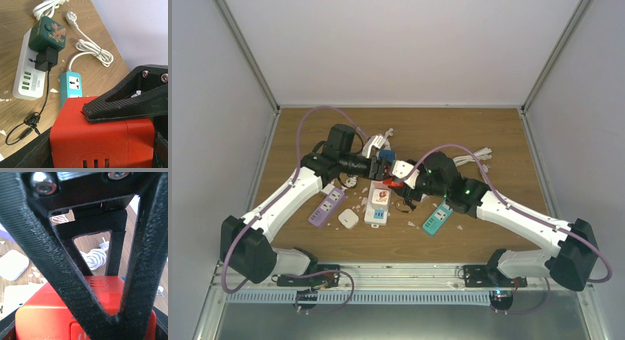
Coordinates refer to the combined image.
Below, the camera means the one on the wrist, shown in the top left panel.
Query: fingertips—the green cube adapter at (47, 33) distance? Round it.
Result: 10 inches
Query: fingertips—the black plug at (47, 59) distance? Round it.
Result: 9 inches
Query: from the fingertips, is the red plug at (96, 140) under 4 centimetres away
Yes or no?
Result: Yes
